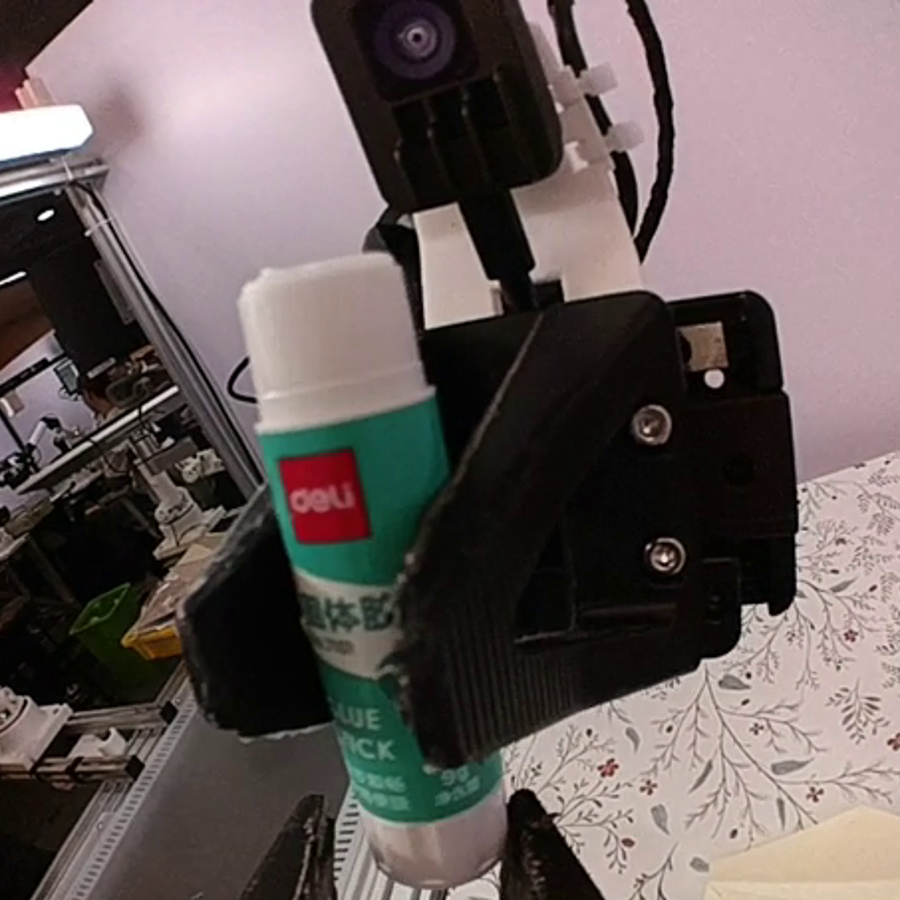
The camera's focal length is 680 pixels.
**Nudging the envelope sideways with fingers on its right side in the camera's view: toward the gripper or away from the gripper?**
Toward the gripper

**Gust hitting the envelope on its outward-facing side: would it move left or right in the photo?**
Left

